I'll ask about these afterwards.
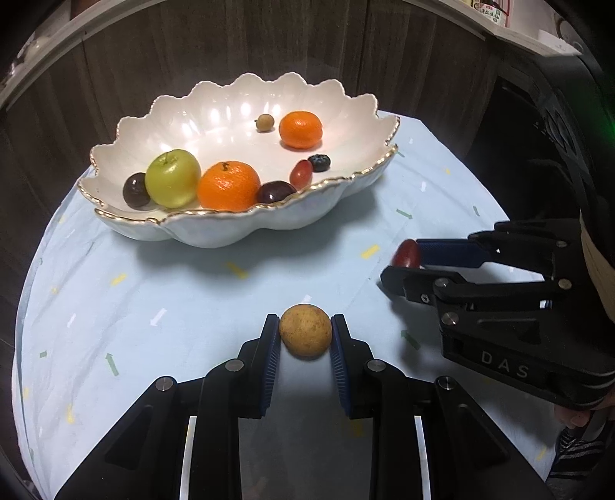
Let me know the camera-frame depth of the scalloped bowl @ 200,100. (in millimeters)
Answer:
235 mm.
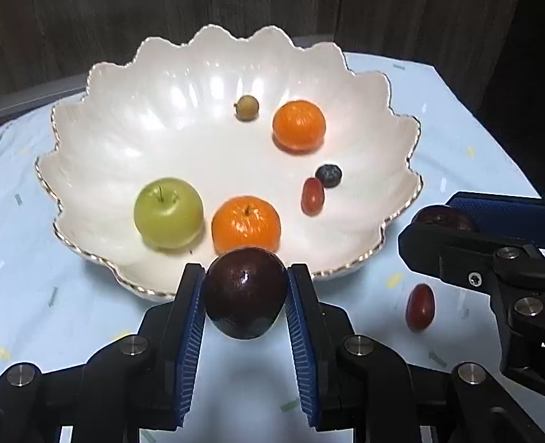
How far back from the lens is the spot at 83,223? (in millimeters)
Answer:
230 mm.
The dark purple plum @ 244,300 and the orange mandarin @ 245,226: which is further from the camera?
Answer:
The orange mandarin.
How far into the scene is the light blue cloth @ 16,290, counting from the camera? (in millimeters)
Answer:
237 mm.
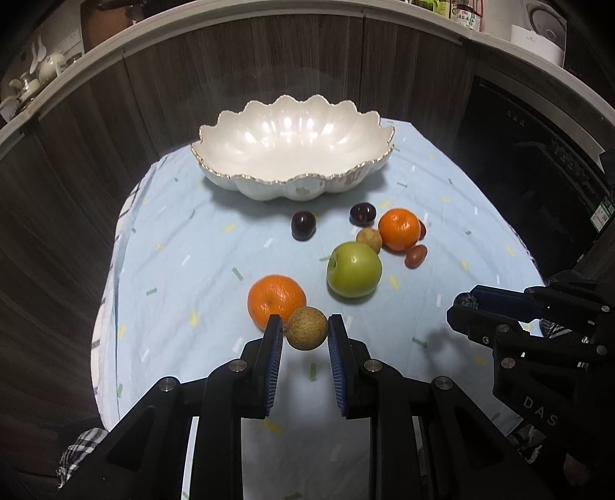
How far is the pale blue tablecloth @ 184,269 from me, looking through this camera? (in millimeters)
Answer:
233 mm.
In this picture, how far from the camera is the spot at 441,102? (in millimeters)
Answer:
558 mm.
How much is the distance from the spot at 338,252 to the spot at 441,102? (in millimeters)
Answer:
766 mm.
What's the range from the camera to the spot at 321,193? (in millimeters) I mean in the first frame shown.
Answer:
108 mm.
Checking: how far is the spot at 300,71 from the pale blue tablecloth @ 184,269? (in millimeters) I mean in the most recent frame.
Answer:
542 mm.
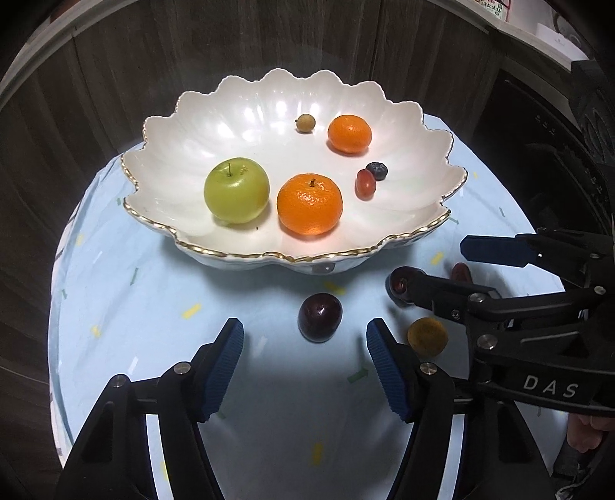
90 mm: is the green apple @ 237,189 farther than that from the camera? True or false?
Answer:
True.
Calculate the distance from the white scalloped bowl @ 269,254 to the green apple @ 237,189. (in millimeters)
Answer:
67 mm.
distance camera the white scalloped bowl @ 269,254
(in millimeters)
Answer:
106 mm.
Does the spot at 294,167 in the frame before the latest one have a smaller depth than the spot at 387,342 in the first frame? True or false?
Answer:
False.
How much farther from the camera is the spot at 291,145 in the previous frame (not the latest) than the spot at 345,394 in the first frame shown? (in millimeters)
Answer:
294 mm.
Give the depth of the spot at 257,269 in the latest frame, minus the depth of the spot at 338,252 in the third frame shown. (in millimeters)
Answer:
-32 mm.
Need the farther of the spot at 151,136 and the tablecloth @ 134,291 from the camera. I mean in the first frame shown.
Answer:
The spot at 151,136.
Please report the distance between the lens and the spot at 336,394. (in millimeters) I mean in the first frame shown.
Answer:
112 mm.
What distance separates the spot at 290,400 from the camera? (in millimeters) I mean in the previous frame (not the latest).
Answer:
161 mm.
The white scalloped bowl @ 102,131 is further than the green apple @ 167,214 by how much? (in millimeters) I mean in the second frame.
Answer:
57 mm.
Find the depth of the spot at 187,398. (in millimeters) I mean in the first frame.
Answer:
65 mm.
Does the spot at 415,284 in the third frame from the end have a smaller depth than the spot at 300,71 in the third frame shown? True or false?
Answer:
True.
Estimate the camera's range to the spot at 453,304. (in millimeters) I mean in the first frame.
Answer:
87 mm.
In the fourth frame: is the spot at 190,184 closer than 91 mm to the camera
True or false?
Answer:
False.
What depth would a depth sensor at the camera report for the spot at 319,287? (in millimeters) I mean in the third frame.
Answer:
220 mm.
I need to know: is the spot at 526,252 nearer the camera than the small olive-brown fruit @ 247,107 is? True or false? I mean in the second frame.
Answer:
True.
